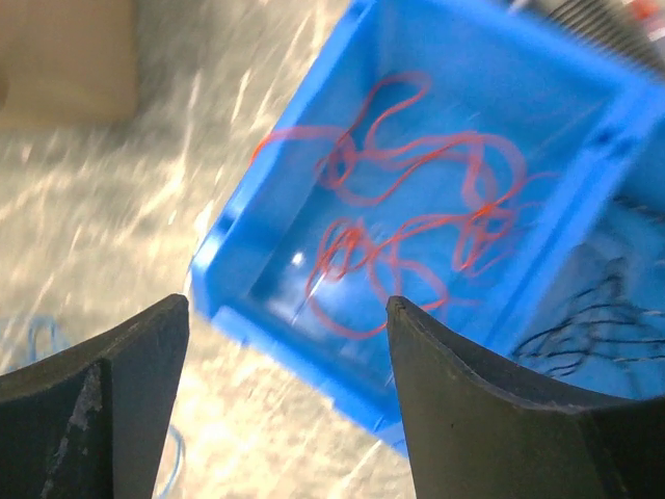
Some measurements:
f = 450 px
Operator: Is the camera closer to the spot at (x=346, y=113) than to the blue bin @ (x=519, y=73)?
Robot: no
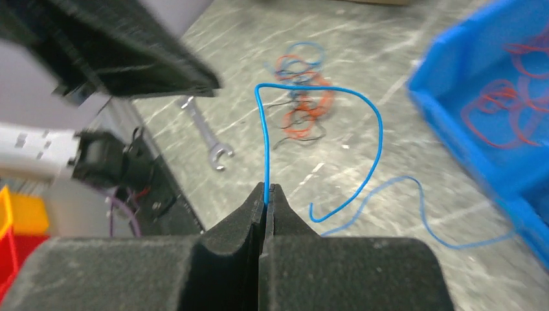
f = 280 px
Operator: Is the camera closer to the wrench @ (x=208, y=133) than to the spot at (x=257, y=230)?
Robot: no
